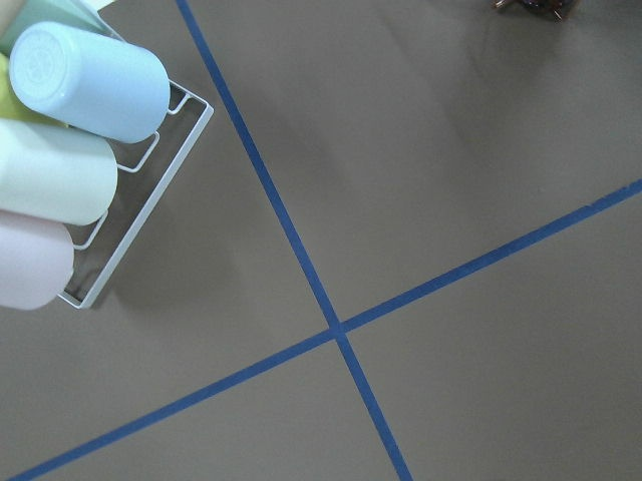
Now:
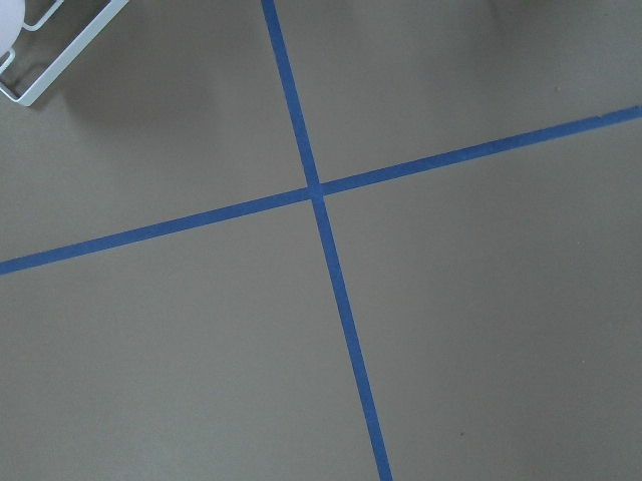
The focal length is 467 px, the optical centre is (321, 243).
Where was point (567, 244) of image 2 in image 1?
[592, 334]
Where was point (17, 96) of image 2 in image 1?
[80, 301]
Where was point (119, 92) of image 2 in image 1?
[158, 279]
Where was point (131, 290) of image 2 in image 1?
[193, 452]
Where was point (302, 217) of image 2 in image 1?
[330, 357]
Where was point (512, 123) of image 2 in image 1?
[504, 231]
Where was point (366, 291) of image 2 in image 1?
[405, 416]
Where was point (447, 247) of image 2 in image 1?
[473, 359]
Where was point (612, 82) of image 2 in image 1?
[591, 172]
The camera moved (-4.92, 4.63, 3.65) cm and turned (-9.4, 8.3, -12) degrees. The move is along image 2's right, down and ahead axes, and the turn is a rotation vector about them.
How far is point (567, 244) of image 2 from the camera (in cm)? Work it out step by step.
Match in image 1: (592, 334)
Lens distortion: small
With the camera's turn undone = (592, 334) rotated by (9.4, -8.3, 12) degrees = (488, 296)
Disparity in x = 488 - 567 = -79 px
Pixels from centre = 488 - 321 = 167 px
Depth = (focal length * move right - pixels from centre * move ahead) / disparity = (467 * (-4.92) - 167 * 3.65) / (-79) = (-2297.64 - 609.55) / (-79) = -2907.19 / (-79) = 36.8 cm
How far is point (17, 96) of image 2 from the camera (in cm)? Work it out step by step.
Match in image 1: (80, 301)
Lens distortion: small
With the camera's turn undone = (80, 301) rotated by (9.4, -8.3, 12) degrees = (-13, 163)
Disparity in y = 163 - 96 = 67 px
Pixels from centre = 163 - 243 = -80 px
Depth = (focal length * move down - pixels from centre * move ahead) / disparity = (467 * 4.63 - (-80) * 3.65) / 67 = (2162.21 - (-292)) / 67 = 2454.21 / 67 = 36.6 cm
